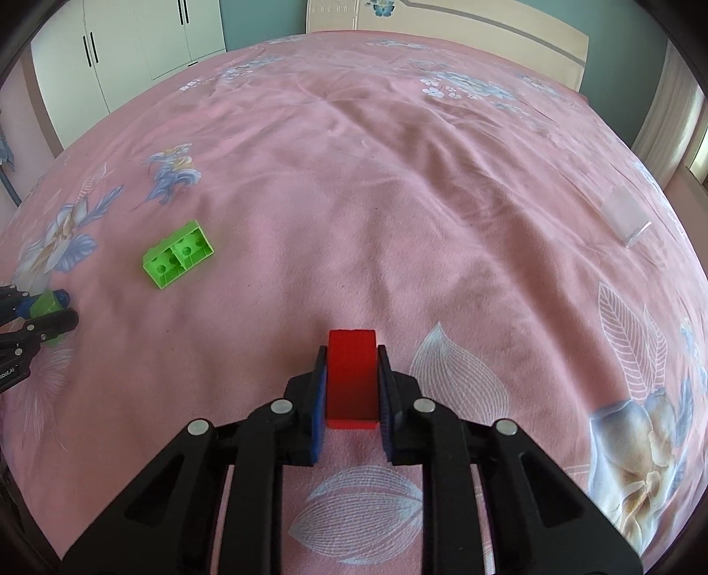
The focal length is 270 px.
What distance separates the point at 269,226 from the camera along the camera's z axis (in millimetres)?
166

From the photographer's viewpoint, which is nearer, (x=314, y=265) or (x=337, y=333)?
(x=337, y=333)

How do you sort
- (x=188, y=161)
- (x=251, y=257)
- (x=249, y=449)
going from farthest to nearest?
(x=188, y=161), (x=251, y=257), (x=249, y=449)

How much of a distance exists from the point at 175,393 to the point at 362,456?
0.313ft

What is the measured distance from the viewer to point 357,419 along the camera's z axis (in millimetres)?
90

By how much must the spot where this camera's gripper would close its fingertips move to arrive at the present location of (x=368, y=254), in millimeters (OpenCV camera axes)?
(9, -57, 25)

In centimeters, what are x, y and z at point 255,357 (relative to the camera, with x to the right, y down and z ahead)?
(-4.6, 3.3, 12.3)

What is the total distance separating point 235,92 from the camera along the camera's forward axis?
0.336 m

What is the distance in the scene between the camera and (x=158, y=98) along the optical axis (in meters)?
0.444

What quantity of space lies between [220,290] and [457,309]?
131mm

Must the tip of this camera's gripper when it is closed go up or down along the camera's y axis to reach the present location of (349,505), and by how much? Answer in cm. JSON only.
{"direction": "down", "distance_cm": 5.0}

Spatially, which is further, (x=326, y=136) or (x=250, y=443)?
(x=326, y=136)

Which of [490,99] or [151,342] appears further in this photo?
[490,99]

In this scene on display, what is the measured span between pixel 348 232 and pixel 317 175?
6.7 cm

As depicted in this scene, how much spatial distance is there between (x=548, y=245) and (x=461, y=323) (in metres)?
0.100

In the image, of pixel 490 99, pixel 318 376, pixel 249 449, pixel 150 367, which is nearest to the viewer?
pixel 249 449

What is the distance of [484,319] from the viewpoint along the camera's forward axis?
0.433 feet

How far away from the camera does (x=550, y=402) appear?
0.101 m

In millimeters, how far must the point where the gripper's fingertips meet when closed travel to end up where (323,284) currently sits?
45

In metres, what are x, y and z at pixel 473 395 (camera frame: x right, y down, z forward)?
(0.056, 0.048, 0.108)

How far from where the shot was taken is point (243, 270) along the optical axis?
0.148 meters

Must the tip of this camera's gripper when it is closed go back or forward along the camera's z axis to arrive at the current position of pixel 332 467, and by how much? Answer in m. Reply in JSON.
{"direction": "back", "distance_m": 0.035}

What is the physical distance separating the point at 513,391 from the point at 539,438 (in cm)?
3.0

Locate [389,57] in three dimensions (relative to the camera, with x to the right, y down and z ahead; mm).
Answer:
(108, -656, 551)

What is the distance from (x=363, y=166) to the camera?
20.4 cm

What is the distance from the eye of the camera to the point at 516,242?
0.161 m

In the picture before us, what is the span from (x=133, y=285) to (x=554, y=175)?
0.400 meters
